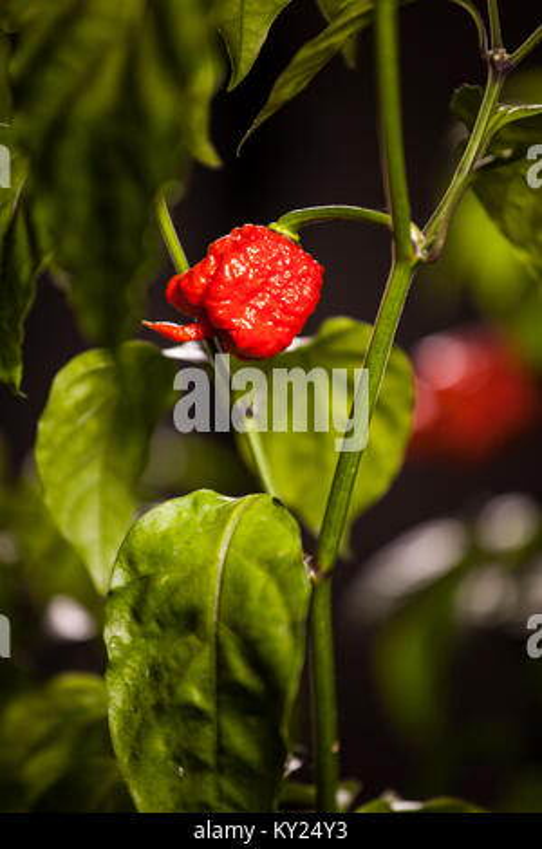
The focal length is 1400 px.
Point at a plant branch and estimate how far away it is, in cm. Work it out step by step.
Position in the image: (212, 345)
Edges: (158, 201), (273, 494)
Size in the image = sqrt((273 - 158)^2 + (494 - 201)^2) = 315 px
Actual size: about 8.8 cm
Distance = focal length * actual size / size in the image = 1400 * 8.8 / 315 = 39.1 cm
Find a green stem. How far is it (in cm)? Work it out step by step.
Position in the image: (374, 385)
Edges: (320, 569), (407, 262)
Size in the image = sqrt((407 - 320)^2 + (569 - 262)^2) = 319 px
Actual size: about 8.2 cm
Distance = focal length * actual size / size in the image = 1400 * 8.2 / 319 = 36.0 cm
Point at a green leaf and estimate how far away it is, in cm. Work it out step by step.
Position in the image: (206, 651)
Edges: (192, 810), (221, 495)
Size in the image = sqrt((221 - 192)^2 + (810 - 495)^2) = 316 px
Actual size: about 7.6 cm
Distance = focal length * actual size / size in the image = 1400 * 7.6 / 316 = 33.7 cm
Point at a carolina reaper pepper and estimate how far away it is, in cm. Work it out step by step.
Position in the image: (246, 293)
Edges: (147, 326), (320, 268)
Size in the image = sqrt((320 - 147)^2 + (326 - 268)^2) = 182 px
Actual size: about 4.8 cm
Distance = focal length * actual size / size in the image = 1400 * 4.8 / 182 = 36.9 cm
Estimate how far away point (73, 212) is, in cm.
27.7
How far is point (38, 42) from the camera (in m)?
0.284
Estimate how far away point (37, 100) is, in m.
0.281
